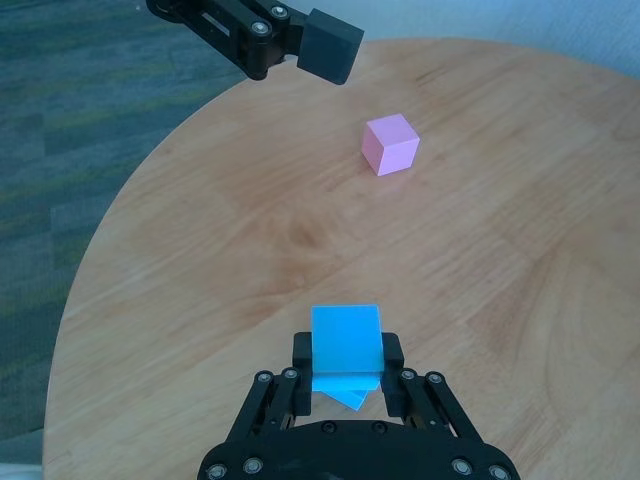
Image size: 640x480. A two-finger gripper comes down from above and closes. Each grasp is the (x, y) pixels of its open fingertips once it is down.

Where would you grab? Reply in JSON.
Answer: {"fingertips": [[351, 176], [427, 140]]}

